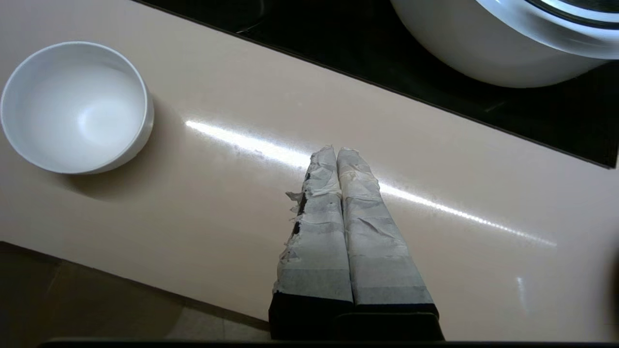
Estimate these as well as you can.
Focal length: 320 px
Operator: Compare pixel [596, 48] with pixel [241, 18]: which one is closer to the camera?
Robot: pixel [596, 48]
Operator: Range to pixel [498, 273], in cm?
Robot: 36.0
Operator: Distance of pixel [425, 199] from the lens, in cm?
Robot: 35.7
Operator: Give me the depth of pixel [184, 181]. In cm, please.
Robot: 32.5
